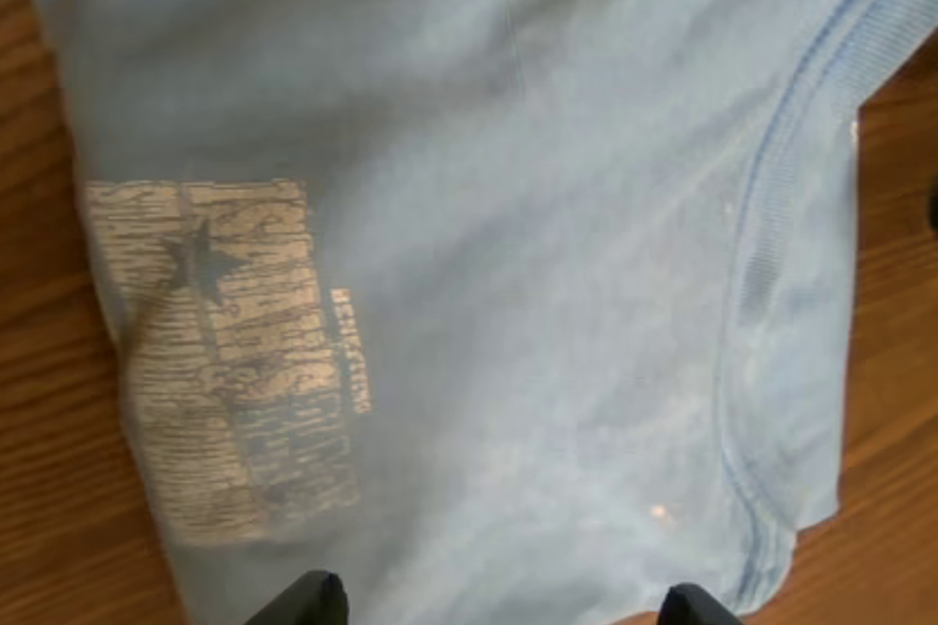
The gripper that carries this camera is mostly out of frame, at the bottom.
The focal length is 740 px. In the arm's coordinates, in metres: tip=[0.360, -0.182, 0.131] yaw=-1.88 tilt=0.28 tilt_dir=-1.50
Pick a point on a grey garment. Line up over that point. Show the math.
Grey garment: pixel (467, 181)
Going straight down, the gripper lands at: (402, 352)
Gap right in the picture ≈ 0.017 m
Gap up in the picture ≈ 0.042 m
Picture right, in the arm's axes = (cos(yaw), sin(yaw)) = (cos(-1.88), sin(-1.88)) = (-0.304, -0.953)
Picture up, in the arm's axes = (-sin(yaw), cos(yaw)) = (0.953, -0.304)
Move = gap right * picture right + gap up * picture up = 0.017 * (-0.304, -0.953) + 0.042 * (0.953, -0.304) = (0.035, -0.029) m
Target = tip + move = (0.360, -0.182) + (0.035, -0.029) = (0.395, -0.211) m
Distance to move = sqrt(0.035^2 + (-0.029)^2) = 0.045 m
Lined up before the move (within 0.02 m)? 0.045 >= 0.02, so no
